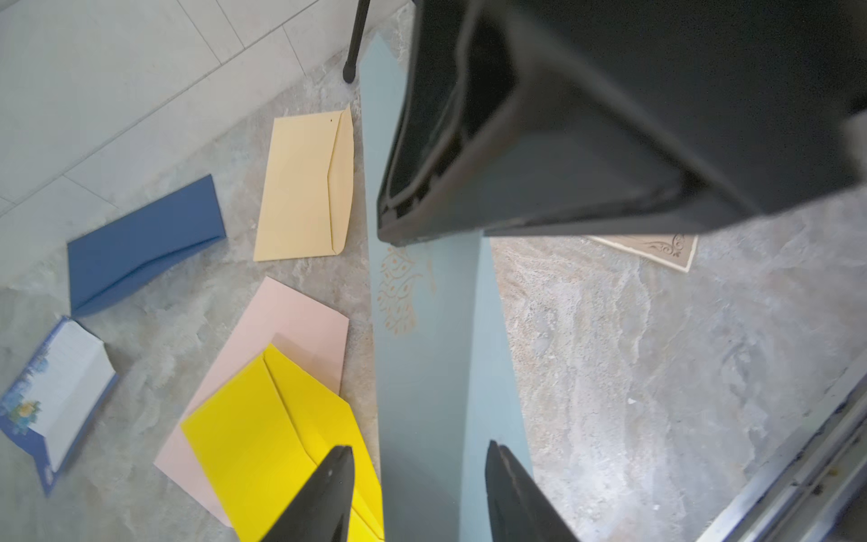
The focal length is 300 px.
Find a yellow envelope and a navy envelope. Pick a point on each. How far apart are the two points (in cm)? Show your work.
Yellow envelope: pixel (308, 174), depth ≈ 40.9 cm
Navy envelope: pixel (122, 254), depth ≈ 39.6 cm
Difference in the image plane ≈ 26.0 cm
Depth difference = 40.9 − 39.6 = 1.3 cm
Total distance = √(difference in the image plane² + depth difference²) = √(26.0² + 1.3²) = 26.0 cm
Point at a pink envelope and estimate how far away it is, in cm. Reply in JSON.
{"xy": [284, 319], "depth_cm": 35.1}
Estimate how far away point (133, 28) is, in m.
0.35
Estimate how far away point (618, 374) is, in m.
0.30
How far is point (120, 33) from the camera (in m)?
0.34
